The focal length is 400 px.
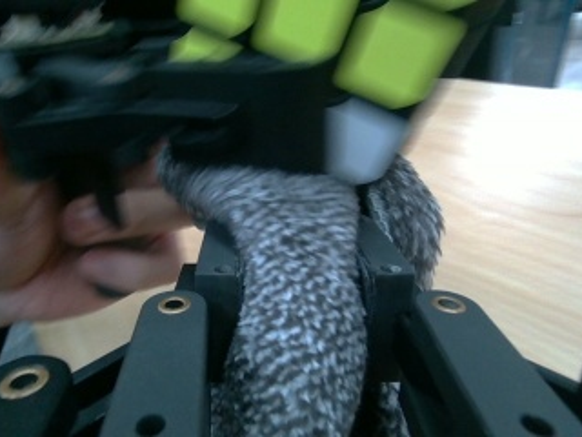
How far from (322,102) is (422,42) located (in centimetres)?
2.0

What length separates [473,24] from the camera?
0.230 ft

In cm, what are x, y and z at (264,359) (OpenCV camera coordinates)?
(-0.5, 2.4, 6.6)

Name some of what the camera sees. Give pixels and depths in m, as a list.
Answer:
- cloth (299, 346): 0.067 m

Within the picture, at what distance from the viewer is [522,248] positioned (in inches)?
11.07

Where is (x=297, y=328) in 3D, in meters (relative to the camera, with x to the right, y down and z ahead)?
(0.001, 0.019, 0.068)

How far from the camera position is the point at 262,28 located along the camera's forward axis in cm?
7.7

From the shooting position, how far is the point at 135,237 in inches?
6.10

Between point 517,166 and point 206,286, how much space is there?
371 millimetres

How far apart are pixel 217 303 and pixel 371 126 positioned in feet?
0.15

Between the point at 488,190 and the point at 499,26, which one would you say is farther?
the point at 499,26

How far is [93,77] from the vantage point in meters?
0.08

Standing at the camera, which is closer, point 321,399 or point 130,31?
point 321,399

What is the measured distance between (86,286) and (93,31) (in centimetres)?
10.1

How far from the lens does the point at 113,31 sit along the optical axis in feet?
0.43

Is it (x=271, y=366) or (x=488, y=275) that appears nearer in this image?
(x=271, y=366)

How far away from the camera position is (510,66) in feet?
5.26

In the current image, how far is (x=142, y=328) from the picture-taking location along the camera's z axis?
61mm
